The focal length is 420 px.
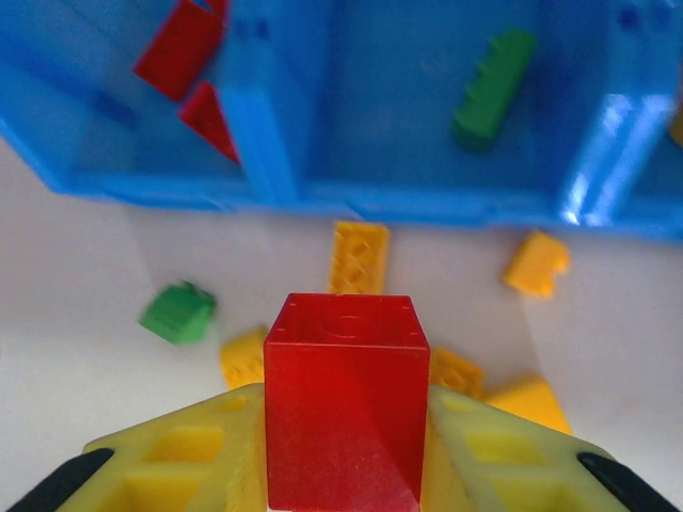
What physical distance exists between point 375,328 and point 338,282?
169 mm

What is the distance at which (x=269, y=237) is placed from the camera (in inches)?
11.41

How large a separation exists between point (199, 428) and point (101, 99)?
0.938 ft

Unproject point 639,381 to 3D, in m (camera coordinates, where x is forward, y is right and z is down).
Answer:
(0.235, 0.170, 0.071)

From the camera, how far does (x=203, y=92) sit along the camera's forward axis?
28.1 centimetres

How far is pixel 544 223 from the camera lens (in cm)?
20.8

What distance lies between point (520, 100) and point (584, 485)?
250mm

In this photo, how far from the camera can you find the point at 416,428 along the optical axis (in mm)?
81

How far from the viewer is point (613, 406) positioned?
237mm

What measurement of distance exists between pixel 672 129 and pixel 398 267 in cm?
17.4

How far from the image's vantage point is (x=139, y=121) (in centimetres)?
31.3

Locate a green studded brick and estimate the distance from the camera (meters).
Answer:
[491,86], 0.235 meters

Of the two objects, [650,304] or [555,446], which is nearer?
[555,446]

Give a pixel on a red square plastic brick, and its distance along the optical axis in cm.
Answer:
[344,353], 7.9 cm

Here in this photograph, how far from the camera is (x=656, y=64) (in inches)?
5.78

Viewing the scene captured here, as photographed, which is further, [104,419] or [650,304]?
[104,419]

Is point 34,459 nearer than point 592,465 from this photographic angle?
No

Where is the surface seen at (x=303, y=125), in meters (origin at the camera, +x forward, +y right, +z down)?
(0.228, -0.019, -0.071)

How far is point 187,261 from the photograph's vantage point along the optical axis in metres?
0.301
